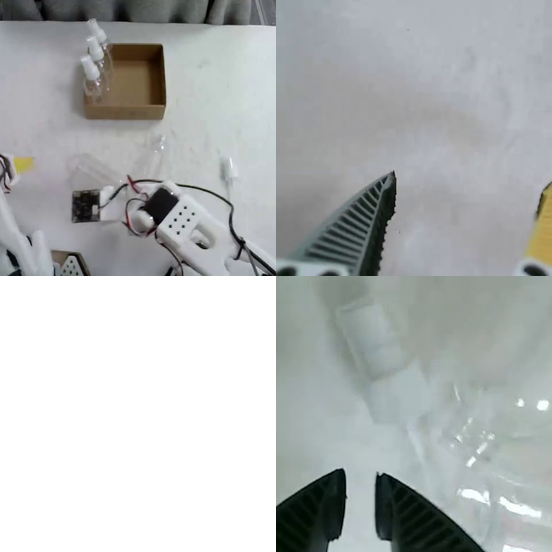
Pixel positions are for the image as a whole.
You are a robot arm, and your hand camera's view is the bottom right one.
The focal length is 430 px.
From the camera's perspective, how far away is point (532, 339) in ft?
0.569

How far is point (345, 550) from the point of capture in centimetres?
18.4

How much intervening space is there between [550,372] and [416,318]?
5.9 centimetres

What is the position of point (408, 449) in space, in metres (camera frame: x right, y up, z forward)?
(-0.002, -0.015, 0.176)

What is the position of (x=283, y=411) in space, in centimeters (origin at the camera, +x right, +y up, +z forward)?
(-5.1, 0.1, 16.4)

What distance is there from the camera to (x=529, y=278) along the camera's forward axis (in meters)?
0.168

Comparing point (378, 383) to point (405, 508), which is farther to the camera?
point (378, 383)

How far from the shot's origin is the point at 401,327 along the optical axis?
16.3 cm

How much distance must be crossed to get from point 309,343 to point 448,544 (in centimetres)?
9.4

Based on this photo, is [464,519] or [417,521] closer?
[417,521]

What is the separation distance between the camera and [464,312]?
0.545 feet

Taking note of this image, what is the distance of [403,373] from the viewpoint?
0.168 metres

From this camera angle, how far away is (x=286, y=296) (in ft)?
0.510

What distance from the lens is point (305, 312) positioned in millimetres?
158

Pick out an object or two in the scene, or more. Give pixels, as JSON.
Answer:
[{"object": "clear bottles", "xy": [541, 488]}]

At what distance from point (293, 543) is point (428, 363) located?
92mm

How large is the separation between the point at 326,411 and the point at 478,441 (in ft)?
0.211

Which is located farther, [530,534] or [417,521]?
[530,534]
